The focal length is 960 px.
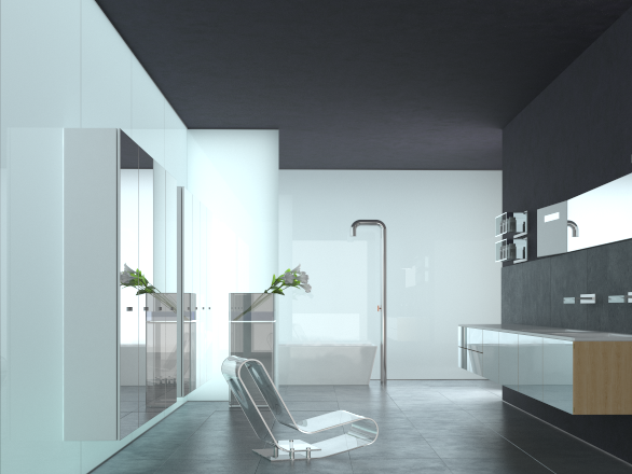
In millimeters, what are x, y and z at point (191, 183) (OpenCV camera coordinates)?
(-1720, -731, 13378)

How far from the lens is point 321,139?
14.3 metres

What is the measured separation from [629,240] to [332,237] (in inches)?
379

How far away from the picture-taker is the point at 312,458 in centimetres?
805

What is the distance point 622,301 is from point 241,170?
7068 millimetres

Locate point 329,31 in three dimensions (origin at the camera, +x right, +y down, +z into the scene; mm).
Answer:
(125, -1842, 8769)

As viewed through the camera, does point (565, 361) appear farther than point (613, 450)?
No

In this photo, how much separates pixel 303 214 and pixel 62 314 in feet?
34.8

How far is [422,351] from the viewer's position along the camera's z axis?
17020 mm

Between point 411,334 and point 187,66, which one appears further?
point 411,334

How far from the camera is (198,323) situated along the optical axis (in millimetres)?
11307

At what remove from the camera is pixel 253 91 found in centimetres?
1114

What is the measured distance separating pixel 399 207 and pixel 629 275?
951 centimetres

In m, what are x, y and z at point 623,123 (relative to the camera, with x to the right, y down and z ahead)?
(2.60, -0.96, 8.09)

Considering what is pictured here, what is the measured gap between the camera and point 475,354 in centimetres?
1103

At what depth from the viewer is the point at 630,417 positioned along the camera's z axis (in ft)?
25.4

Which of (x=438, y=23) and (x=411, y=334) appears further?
(x=411, y=334)

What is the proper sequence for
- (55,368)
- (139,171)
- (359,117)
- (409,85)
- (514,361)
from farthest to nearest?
(359,117), (409,85), (514,361), (139,171), (55,368)

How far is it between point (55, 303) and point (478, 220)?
1162 cm

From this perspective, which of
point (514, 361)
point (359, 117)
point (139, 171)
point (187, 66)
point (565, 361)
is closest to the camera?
point (565, 361)

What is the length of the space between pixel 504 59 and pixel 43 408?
19.0ft

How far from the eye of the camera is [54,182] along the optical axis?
6.62 m

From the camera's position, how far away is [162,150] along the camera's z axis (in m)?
11.3
